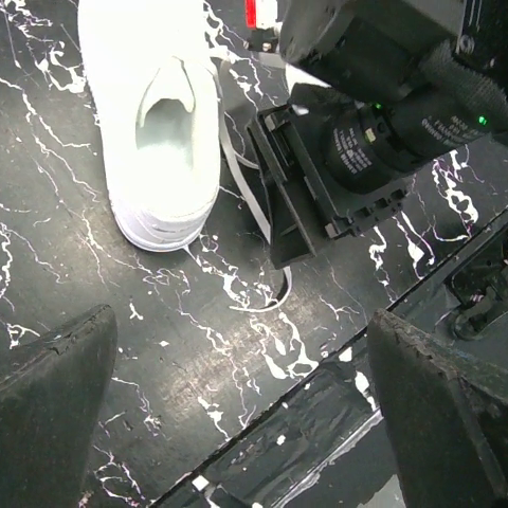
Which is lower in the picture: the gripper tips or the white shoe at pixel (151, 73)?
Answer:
the gripper tips
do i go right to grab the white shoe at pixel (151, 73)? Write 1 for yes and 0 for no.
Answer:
0
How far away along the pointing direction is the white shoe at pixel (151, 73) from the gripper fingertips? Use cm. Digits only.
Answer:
22.3
